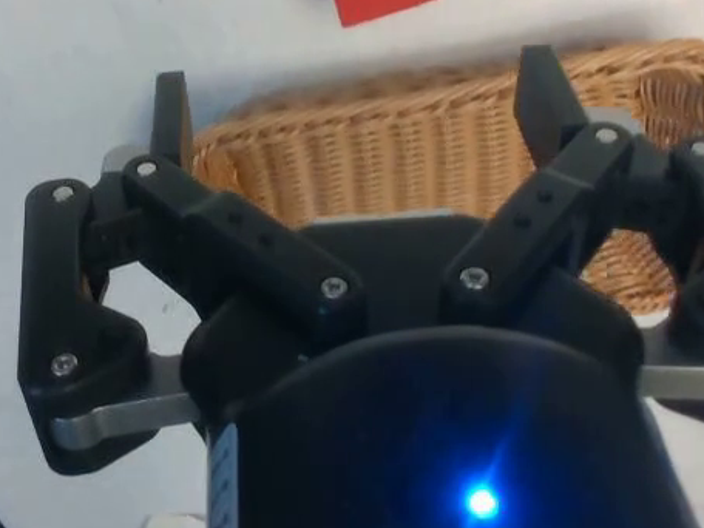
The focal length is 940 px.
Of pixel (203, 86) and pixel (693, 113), pixel (203, 86) is lower.
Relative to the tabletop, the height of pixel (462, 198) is 0.015m.
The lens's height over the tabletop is 0.445m.
